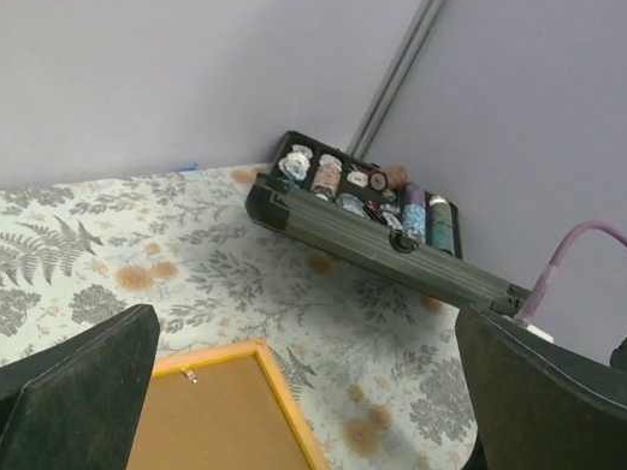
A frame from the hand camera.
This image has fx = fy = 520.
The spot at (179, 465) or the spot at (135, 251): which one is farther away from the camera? the spot at (135, 251)
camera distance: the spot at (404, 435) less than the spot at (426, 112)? yes
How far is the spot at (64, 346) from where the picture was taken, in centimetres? around 10.6cm
